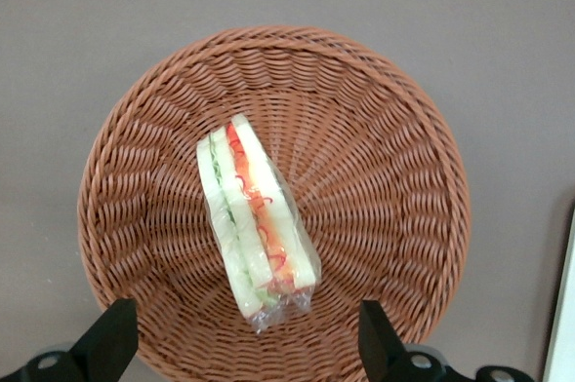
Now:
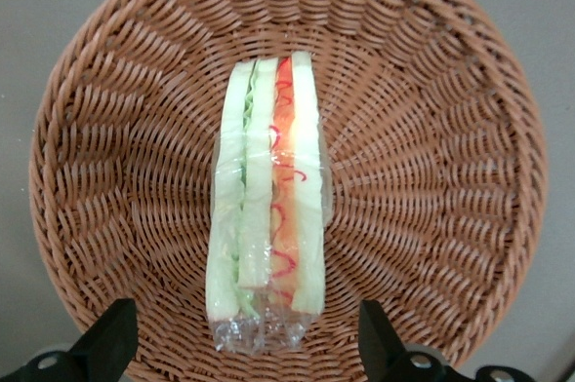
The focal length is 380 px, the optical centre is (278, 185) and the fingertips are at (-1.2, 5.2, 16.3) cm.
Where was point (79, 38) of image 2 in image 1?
[97, 144]
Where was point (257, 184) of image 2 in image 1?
[241, 218]
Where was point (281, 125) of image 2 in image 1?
[242, 172]
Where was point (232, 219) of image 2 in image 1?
[234, 247]
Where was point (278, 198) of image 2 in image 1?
[259, 221]
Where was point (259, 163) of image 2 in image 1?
[238, 204]
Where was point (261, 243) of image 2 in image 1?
[256, 253]
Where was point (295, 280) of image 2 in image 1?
[289, 268]
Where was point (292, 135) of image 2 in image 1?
[252, 176]
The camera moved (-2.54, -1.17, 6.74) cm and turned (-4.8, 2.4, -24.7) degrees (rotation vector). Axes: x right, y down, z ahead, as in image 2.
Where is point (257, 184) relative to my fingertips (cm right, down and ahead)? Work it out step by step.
Match in image 1: (241, 218)
Lens distortion: small
Without the rotation = (241, 218) rotated by (4.8, -2.4, 24.7) degrees = (222, 165)
Disparity in x = 222 − 257 = -35 px
Pixels from centre = 222 − 278 = -56 px
Depth = (focal length × move right − pixels from centre × move ahead) ÷ disparity = (380 × (-2.54) − (-56) × 6.74) ÷ (-35) = (-965.2 − (-377.44)) ÷ (-35) = -587.76 ÷ (-35) = 16.8 cm
Right of the camera = (x − centre x) × depth ÷ focal length = (257 − 278) × 16.8 ÷ 380 = -0.9 cm
Down from the camera = (y − centre y) × depth ÷ focal length = (184 − 185) × 16.8 ÷ 380 = 0.0 cm
Offset = (right, down, depth) − fingertips = (-0.9, 0.0, 16.8) − (-1.2, 5.2, 16.3) = (0.3, -5.2, 0.5) cm
Between the fingers? no
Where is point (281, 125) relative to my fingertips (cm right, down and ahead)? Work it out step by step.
Match in image 1: (242, 172)
Lens distortion: small
Without the rotation = (242, 172) rotated by (4.8, -2.4, 24.7) degrees = (242, 123)
Disparity in x = 242 − 281 = -39 px
Pixels from centre = 242 − 278 = -36 px
Depth = (focal length × move right − pixels from centre × move ahead) ÷ disparity = (380 × (-2.54) − (-36) × 6.74) ÷ (-39) = (-965.2 − (-242.64)) ÷ (-39) = -722.56 ÷ (-39) = 18.5 cm
Right of the camera = (x − centre x) × depth ÷ focal length = (281 − 278) × 18.5 ÷ 380 = 0.1 cm
Down from the camera = (y − centre y) × depth ÷ focal length = (125 − 185) × 18.5 ÷ 380 = -2.9 cm
Offset = (right, down, depth) − fingertips = (0.1, -2.9, 18.5) − (-1.2, 5.2, 16.3) = (1.3, -8.1, 2.2) cm
Between the fingers? no
